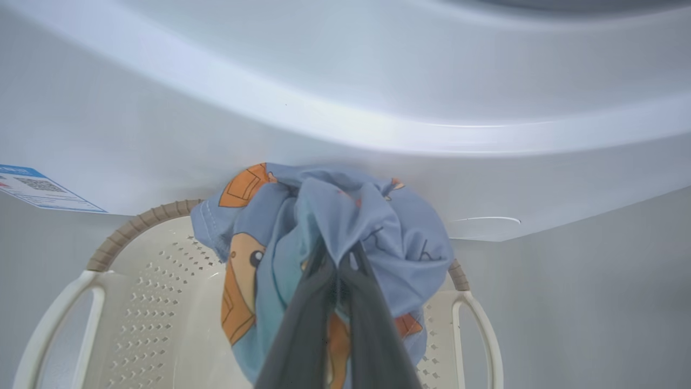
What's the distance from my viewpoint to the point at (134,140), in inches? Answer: Its depth is about 5.0 inches.
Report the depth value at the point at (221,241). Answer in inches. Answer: Its depth is about 5.7 inches.
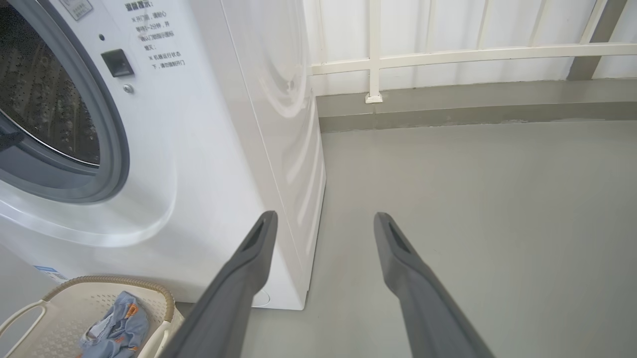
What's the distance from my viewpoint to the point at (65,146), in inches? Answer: Its depth is about 15.5 inches.
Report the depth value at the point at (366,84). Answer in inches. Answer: Its depth is about 41.2 inches.
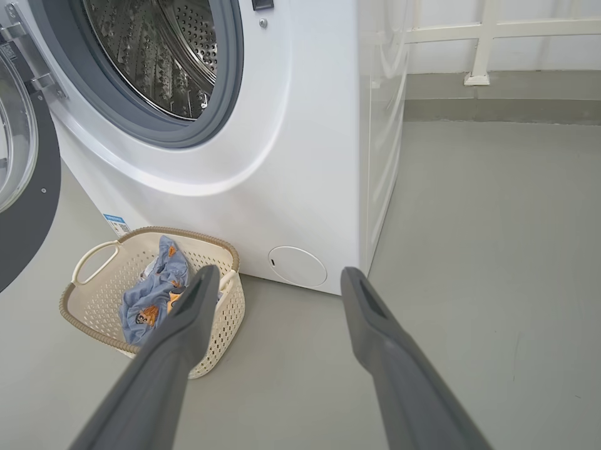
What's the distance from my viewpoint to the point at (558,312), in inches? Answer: Its depth is about 19.2 inches.
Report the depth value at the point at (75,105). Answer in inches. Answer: Its depth is about 18.2 inches.
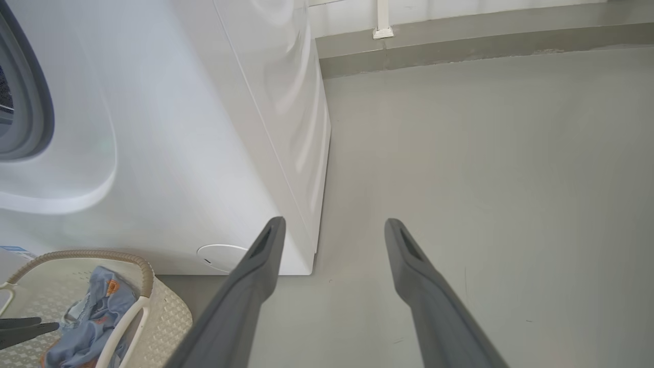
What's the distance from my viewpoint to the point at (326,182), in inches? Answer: Its depth is about 21.7 inches.
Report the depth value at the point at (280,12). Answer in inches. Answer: Its depth is about 12.2 inches.
